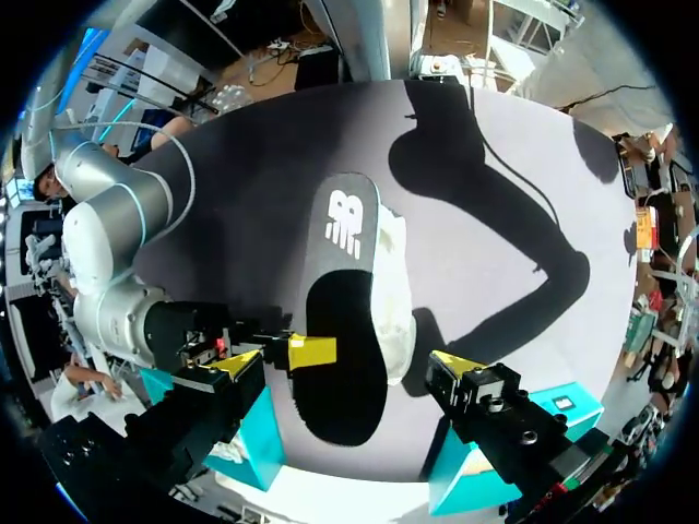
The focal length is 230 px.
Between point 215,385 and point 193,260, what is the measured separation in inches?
20.39

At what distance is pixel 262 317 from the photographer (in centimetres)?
43.6

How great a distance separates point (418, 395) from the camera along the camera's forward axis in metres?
0.389

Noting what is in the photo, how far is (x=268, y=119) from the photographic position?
394 mm

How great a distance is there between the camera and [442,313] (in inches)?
14.48

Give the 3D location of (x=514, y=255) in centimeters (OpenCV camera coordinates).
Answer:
(29.7, -2.1, 33.1)

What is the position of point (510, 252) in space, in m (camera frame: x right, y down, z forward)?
(0.287, -0.026, 0.333)

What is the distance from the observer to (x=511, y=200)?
1.057ft

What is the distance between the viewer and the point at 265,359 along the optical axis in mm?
162

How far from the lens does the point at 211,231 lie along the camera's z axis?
44.4 cm

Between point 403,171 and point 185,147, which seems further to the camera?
point 185,147

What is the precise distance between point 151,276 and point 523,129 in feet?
3.323

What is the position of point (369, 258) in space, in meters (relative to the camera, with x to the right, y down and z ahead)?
(0.018, -0.007, 0.183)

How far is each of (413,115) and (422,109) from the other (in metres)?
0.023

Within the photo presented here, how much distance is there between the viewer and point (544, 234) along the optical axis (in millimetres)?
312

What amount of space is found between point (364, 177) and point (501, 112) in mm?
381

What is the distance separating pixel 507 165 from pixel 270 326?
552 mm

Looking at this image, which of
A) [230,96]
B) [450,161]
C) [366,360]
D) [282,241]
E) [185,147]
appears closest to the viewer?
[366,360]

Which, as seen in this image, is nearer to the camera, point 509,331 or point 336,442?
point 336,442

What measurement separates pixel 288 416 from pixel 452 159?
63.7 centimetres

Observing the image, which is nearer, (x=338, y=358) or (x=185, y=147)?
(x=338, y=358)

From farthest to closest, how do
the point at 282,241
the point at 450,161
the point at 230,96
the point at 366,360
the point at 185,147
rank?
1. the point at 230,96
2. the point at 185,147
3. the point at 282,241
4. the point at 450,161
5. the point at 366,360

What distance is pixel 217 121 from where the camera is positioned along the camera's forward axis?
0.419m
